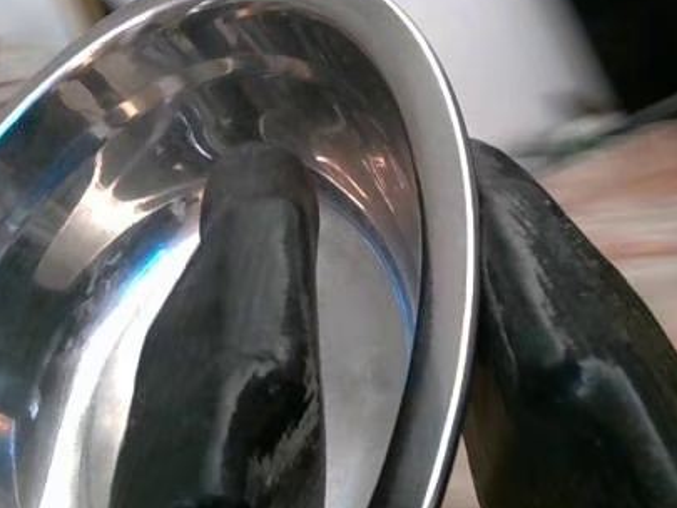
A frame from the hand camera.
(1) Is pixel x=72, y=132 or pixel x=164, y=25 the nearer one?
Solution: pixel x=164, y=25
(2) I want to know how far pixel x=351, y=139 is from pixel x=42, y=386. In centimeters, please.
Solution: 10.0cm
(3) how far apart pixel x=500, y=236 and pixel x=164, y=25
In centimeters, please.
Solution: 9.2cm
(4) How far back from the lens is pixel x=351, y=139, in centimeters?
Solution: 11.5cm
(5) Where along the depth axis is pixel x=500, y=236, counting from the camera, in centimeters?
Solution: 7.0cm
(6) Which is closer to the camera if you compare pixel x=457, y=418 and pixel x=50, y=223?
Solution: pixel x=457, y=418
